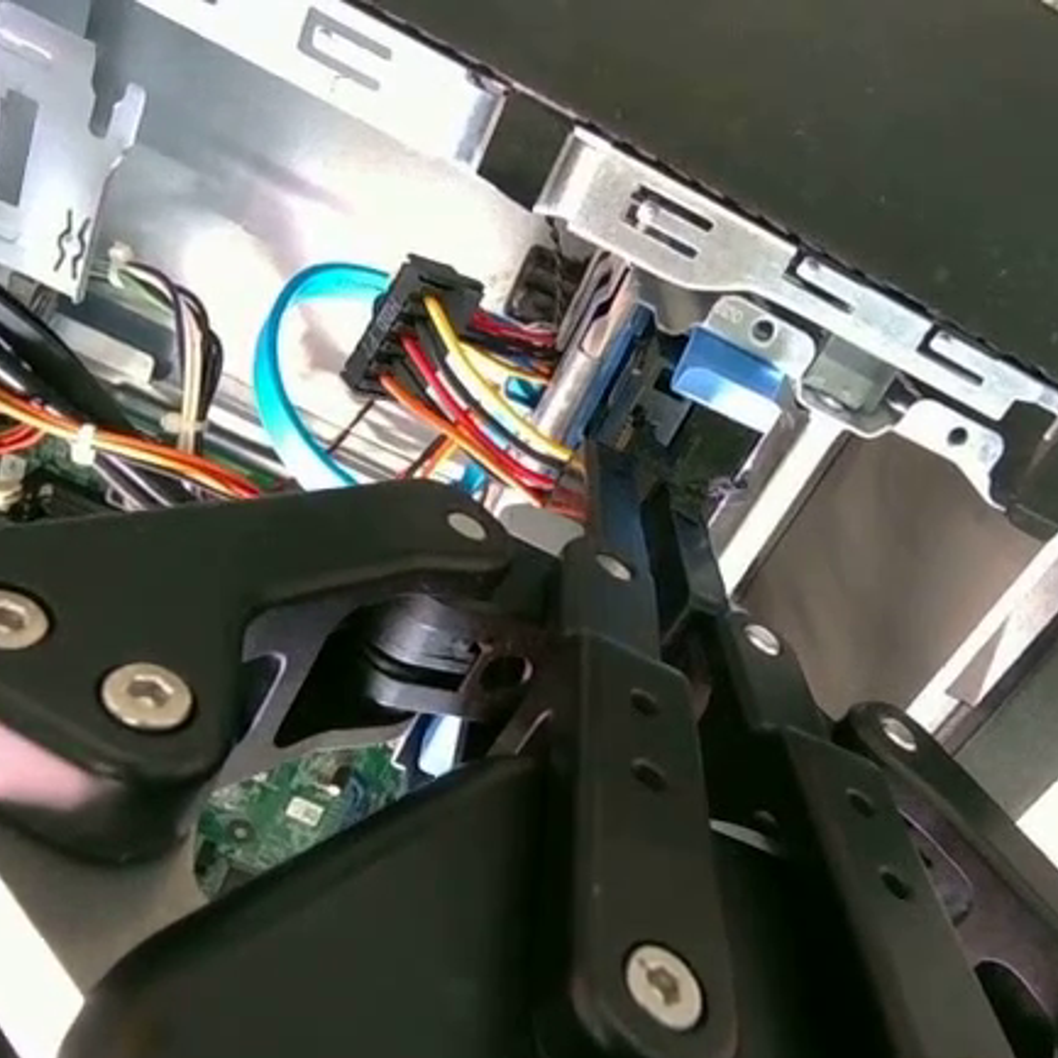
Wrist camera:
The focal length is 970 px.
the blue rail span across = 10mm
longest extent of the blue rail = 17mm
the blue rail depth from viewpoint = 148mm
